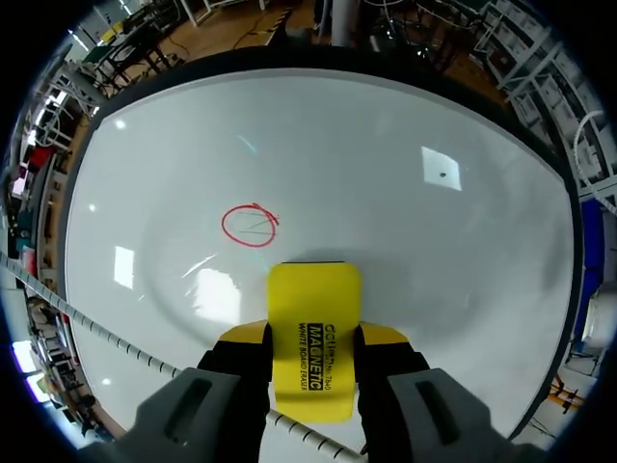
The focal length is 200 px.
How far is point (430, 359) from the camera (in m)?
0.12
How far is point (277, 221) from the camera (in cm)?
13.3
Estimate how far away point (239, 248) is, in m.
0.13
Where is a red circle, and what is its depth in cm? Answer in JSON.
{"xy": [273, 221], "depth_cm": 13.3}
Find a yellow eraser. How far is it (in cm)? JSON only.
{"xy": [313, 298], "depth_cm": 9.7}
